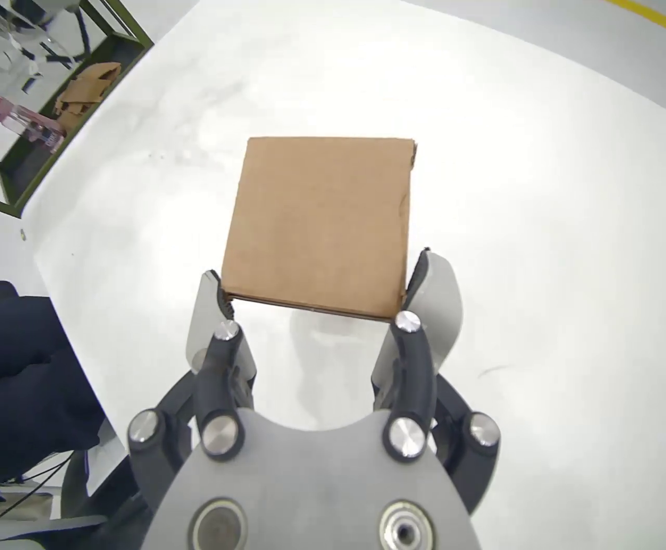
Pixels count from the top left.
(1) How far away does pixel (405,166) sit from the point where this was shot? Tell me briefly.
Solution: Pixel (405,166) sits about 10.6 cm away.
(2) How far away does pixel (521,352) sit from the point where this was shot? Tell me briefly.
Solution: Pixel (521,352) sits about 17.8 cm away.
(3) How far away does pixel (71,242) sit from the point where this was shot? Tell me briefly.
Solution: Pixel (71,242) sits about 33.0 cm away.
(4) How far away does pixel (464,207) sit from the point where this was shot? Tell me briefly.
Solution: Pixel (464,207) sits about 21.5 cm away.
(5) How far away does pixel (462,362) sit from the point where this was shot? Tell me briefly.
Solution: Pixel (462,362) sits about 18.8 cm away.
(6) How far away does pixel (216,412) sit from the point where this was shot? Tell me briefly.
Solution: Pixel (216,412) sits about 6.2 cm away.
